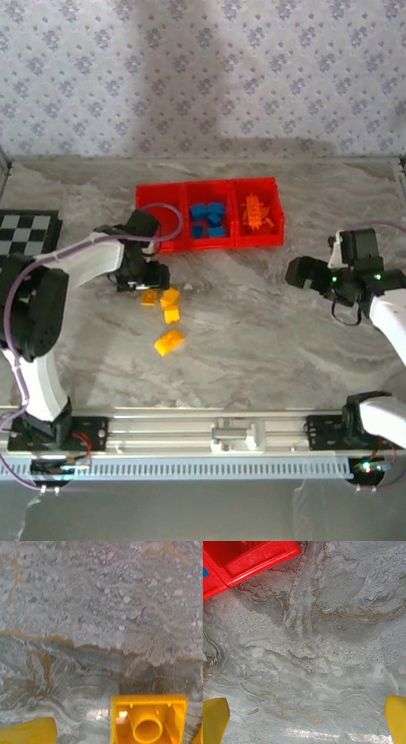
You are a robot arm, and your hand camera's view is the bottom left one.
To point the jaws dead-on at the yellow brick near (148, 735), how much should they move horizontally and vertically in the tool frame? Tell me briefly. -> Shift it 0.4 in right and 0.0 in down.
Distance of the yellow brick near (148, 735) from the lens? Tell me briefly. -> Maybe 3.5 in.
